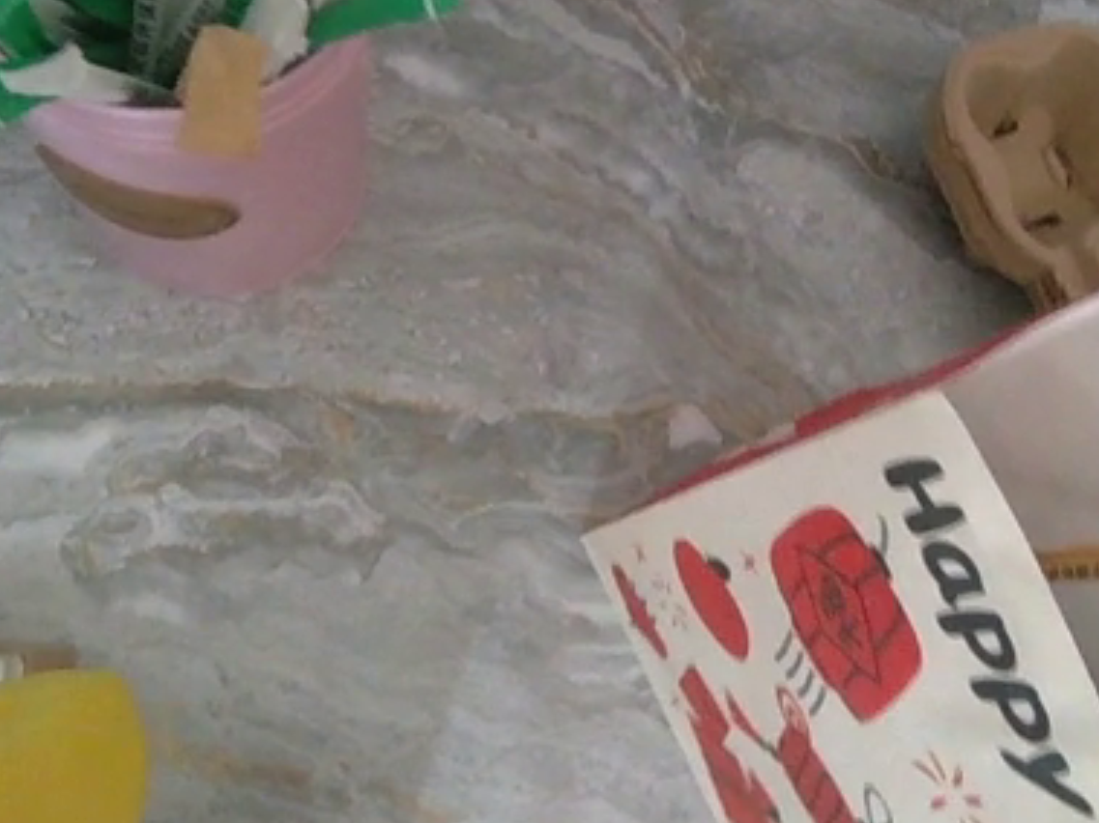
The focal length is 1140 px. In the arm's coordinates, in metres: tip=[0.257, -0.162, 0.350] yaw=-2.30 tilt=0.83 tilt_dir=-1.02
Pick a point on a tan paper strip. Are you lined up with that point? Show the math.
Tan paper strip: at (230, 62)
Spot straight below the gripper: (425, 711)
Offset right in the picture ≈ -0.062 m
Offset up in the picture ≈ 0.125 m
Picture right, in the arm's axes = (cos(yaw), sin(yaw)) = (cos(-2.30), sin(-2.30)) = (-0.666, -0.746)
Picture up, in the arm's axes = (-sin(yaw), cos(yaw)) = (0.746, -0.666)
Move = offset right × picture right + offset up × picture up = -0.062 × (-0.666, -0.746) + 0.125 × (0.746, -0.666) = (0.135, -0.037) m
Target = tip + move = (0.257, -0.162) + (0.135, -0.037) = (0.392, -0.199) m
Distance to move = √(0.135² + (-0.037)²) = 0.140 m
Lined up (within 0.02 m)? 0.140 ≥ 0.02, so no
